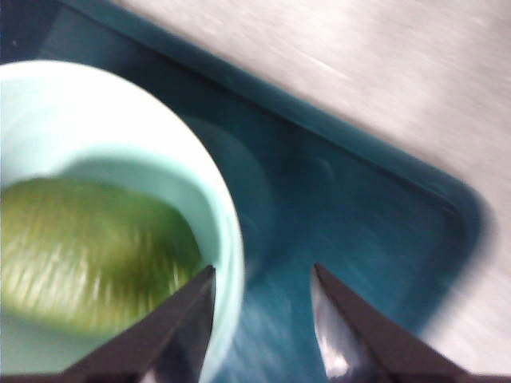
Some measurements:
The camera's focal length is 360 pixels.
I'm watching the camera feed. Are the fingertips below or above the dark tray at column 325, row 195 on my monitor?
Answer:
Below
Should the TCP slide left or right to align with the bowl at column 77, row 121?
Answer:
Left
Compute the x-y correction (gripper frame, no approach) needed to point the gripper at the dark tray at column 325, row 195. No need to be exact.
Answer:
Right 1 inch; up 1 inch
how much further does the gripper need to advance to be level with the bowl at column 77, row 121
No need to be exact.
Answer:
1 inch
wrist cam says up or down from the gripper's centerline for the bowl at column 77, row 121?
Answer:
Up
